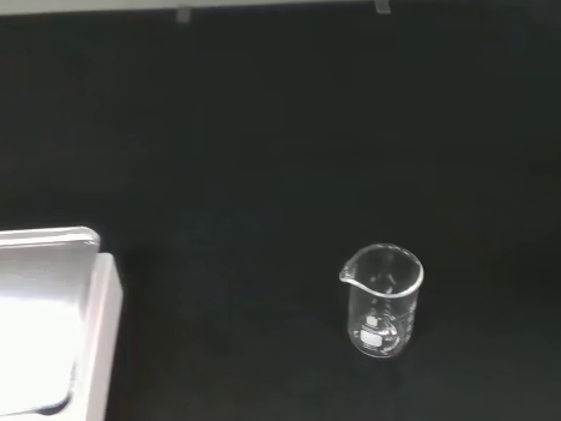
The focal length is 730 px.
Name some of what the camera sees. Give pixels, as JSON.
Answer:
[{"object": "beaker", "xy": [382, 300]}]

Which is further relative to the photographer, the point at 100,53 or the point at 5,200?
the point at 100,53

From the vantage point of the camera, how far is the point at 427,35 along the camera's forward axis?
0.929m

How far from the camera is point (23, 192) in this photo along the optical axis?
72.2cm

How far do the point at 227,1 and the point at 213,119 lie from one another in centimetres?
36.4

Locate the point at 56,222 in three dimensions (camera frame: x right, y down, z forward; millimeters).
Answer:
(-209, 11, 690)

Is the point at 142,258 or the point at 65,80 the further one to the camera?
the point at 65,80

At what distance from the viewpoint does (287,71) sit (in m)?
0.873

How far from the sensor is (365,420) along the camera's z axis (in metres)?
0.536

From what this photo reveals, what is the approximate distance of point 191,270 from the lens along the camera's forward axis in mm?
643

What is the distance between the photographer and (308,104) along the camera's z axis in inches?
32.42

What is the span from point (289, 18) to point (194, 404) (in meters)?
0.584

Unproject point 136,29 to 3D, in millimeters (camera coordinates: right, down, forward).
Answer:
(-188, -236, 950)

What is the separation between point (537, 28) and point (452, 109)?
224 mm

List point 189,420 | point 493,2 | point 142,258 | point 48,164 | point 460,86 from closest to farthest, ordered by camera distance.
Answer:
point 189,420
point 142,258
point 48,164
point 460,86
point 493,2

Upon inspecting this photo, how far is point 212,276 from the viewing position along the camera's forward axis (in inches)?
25.13

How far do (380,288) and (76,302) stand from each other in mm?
229

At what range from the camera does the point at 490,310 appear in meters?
0.608
